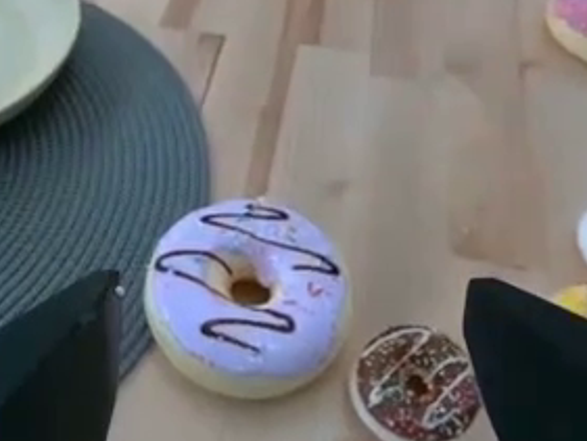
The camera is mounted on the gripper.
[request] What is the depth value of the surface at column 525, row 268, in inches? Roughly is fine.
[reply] Around 12 inches
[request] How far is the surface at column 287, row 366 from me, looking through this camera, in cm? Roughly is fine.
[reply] Around 24 centimeters
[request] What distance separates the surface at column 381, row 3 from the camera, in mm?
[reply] Around 443 millimeters
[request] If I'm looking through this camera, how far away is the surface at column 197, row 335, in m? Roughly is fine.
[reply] Around 0.24 meters
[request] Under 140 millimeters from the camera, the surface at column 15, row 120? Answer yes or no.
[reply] No
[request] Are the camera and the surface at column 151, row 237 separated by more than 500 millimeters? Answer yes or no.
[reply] No
